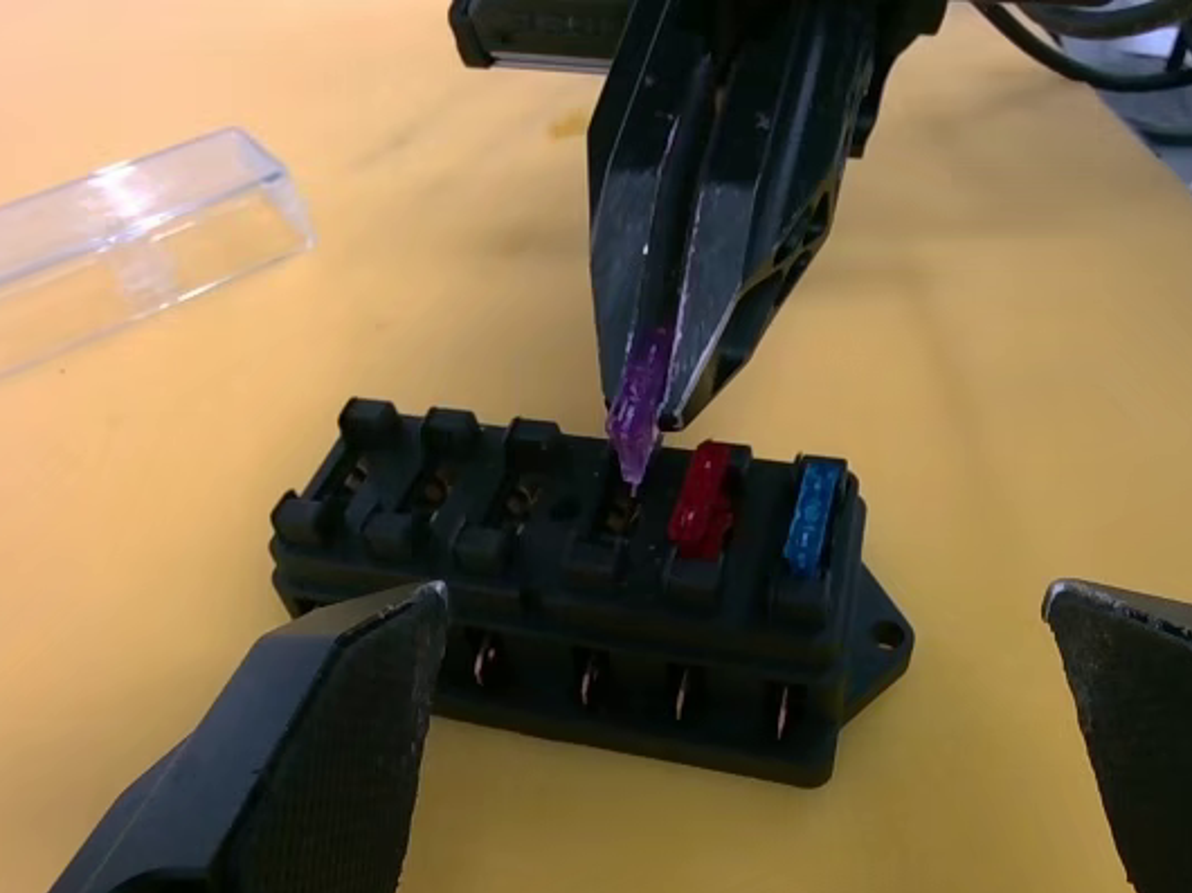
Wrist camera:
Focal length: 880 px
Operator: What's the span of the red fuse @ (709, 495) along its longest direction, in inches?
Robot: 0.7 in
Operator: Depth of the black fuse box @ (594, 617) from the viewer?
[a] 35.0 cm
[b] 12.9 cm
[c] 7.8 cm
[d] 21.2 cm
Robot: b
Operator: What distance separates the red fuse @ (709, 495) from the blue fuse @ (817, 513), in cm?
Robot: 1.6 cm
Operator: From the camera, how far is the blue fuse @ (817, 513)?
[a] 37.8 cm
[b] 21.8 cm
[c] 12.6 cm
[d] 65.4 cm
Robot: c
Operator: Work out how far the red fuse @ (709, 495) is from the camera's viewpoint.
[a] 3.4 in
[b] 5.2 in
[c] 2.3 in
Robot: b
